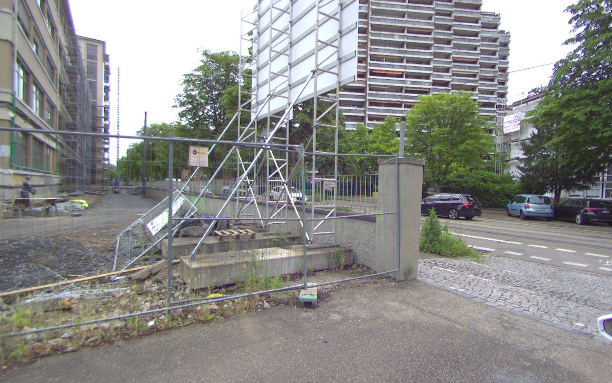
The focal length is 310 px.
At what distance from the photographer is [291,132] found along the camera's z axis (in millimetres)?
17108

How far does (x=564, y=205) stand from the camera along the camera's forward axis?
18.8 m

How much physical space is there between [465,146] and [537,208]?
7.15 meters

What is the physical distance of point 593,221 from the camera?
59.2ft

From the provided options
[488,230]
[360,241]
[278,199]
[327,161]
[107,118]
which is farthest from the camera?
[107,118]

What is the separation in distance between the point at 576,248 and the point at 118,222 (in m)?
15.0

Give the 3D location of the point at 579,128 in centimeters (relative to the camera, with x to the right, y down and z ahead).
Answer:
(1724, -400, 1994)

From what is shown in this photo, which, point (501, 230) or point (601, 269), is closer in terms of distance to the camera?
point (601, 269)

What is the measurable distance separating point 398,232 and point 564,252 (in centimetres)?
679

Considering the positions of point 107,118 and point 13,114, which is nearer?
point 13,114

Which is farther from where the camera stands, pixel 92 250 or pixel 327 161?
pixel 327 161

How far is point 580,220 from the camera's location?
18227mm

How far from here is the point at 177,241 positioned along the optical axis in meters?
6.18

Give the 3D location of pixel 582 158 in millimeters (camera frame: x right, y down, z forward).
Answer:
(18215, -2240, 20869)

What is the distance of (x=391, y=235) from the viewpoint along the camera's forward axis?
5183 millimetres

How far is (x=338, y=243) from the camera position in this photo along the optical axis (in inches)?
251

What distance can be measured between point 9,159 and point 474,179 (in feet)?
120

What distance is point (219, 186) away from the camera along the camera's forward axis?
13.9m

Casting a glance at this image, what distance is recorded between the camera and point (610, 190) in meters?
28.8

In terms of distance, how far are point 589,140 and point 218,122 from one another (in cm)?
2801

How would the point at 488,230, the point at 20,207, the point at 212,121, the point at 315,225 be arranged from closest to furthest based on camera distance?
the point at 315,225, the point at 488,230, the point at 20,207, the point at 212,121

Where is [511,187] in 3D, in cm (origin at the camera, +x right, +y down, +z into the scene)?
(1775, -51, 2742)

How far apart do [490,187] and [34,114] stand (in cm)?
3762
